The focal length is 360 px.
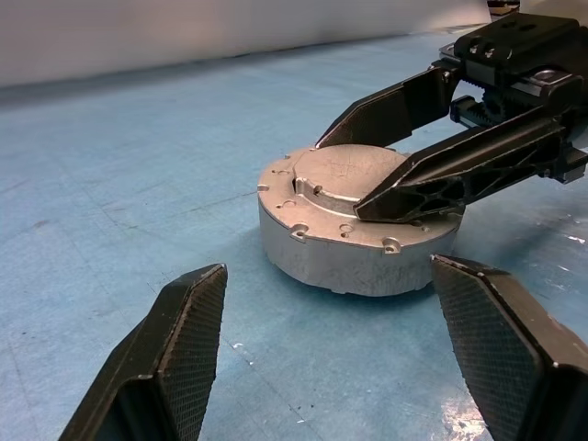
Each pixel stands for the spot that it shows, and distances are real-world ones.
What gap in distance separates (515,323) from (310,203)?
0.309 feet

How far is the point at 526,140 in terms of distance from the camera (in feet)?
0.404

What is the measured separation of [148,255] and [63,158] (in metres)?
0.142

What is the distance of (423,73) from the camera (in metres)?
0.174

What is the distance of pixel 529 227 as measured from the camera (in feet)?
0.622

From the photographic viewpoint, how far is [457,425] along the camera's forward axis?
4.35 inches

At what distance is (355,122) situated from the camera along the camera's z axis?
177mm

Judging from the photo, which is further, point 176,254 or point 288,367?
point 176,254

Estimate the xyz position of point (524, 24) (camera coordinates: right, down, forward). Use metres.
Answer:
(0.094, -0.082, 0.148)

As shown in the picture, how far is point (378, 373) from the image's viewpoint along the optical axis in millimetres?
124

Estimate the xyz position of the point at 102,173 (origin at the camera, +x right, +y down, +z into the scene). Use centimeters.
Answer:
(-12.7, -3.4, 23.9)

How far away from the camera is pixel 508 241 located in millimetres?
181

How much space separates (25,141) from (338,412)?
1.014ft

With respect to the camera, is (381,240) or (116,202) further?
(116,202)

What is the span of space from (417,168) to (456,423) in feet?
0.272

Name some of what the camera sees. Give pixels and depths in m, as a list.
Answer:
- motor housing [348,263]: 0.133 m

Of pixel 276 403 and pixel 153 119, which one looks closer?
pixel 276 403

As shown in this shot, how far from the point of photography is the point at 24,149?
271mm
